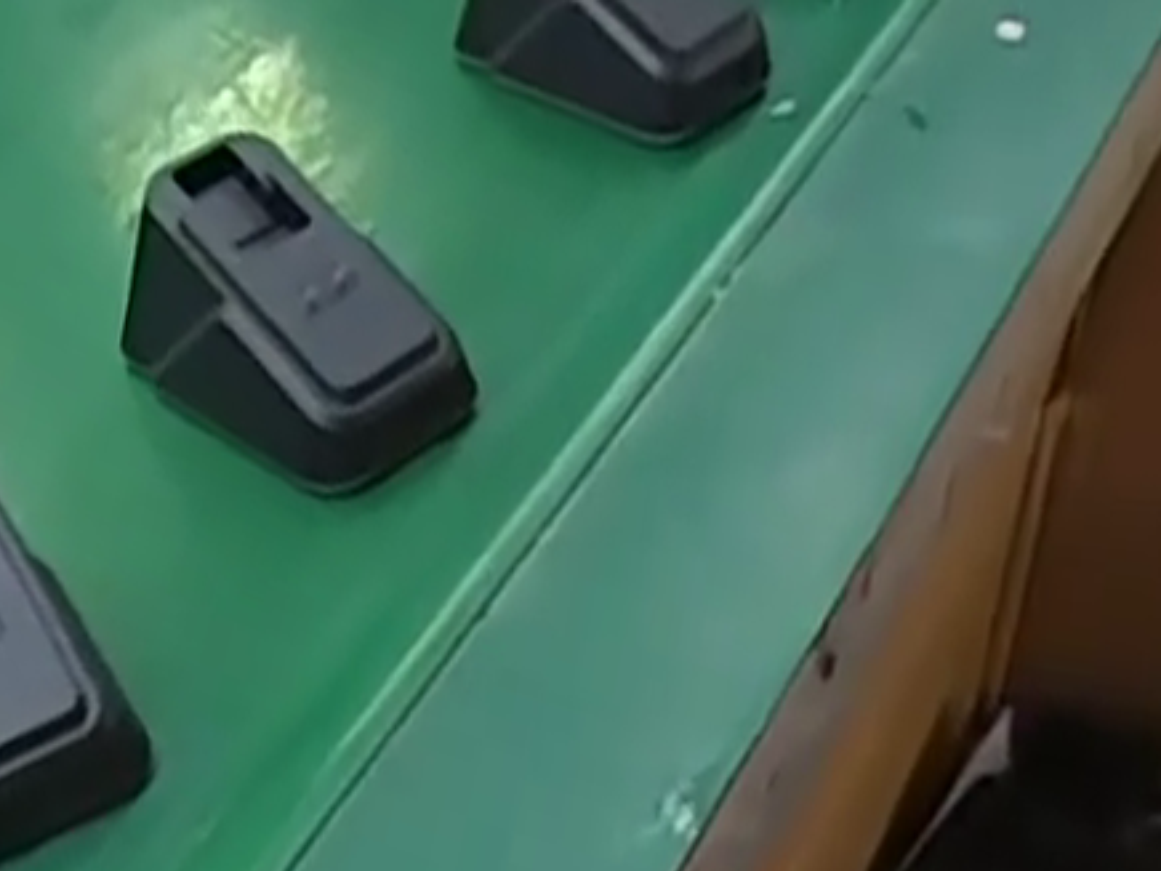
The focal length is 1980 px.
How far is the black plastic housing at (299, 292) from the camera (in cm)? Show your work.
Edges: (155, 173), (428, 448)
Actual span ≈ 7.3 cm
Apparent span = √((428 - 155)² + (448 - 173)²) = 387 px
Depth = focal length · actual span / apparent span = 1980 · 7.3 / 387 = 37.3 cm
